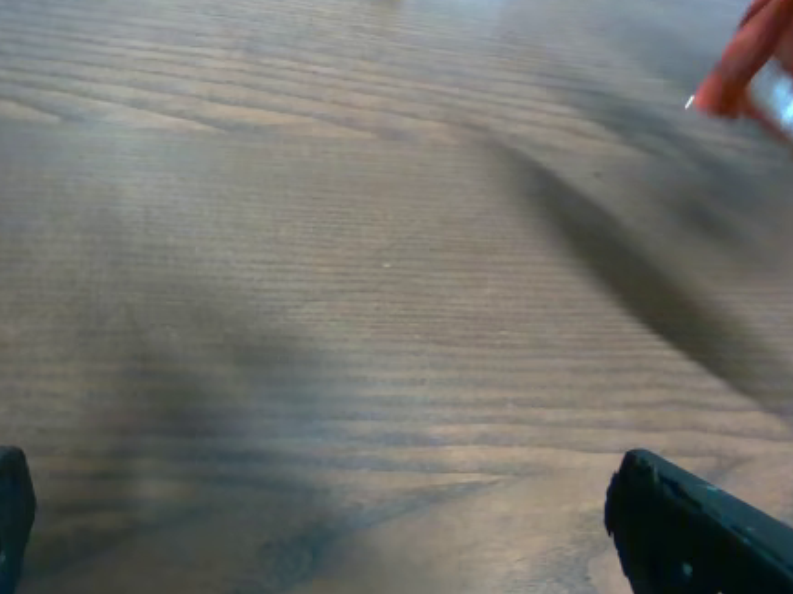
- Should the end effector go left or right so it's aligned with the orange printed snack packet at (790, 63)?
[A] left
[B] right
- [B]
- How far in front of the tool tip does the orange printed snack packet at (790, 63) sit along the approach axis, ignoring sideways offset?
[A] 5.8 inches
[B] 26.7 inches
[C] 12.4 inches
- [A]
